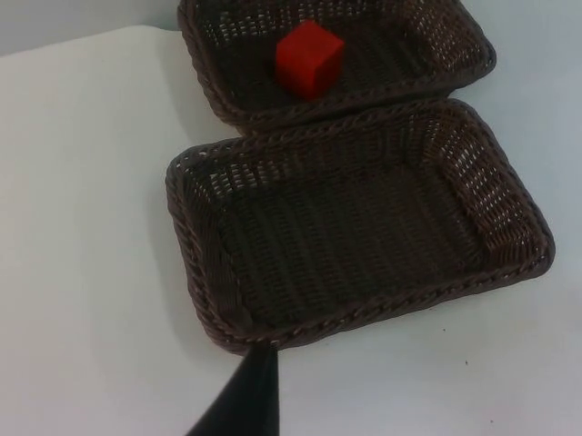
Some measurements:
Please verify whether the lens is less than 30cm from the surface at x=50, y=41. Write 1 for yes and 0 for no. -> 0
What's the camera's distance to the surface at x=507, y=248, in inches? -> Close to 19.1in.
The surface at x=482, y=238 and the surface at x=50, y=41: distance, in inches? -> Around 19.8in, point to point.
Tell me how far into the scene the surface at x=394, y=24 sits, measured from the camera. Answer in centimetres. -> Its depth is about 65.4cm.
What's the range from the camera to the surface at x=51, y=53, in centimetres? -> Around 61.9cm.
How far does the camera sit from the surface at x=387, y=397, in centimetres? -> I'd say 44.6cm.
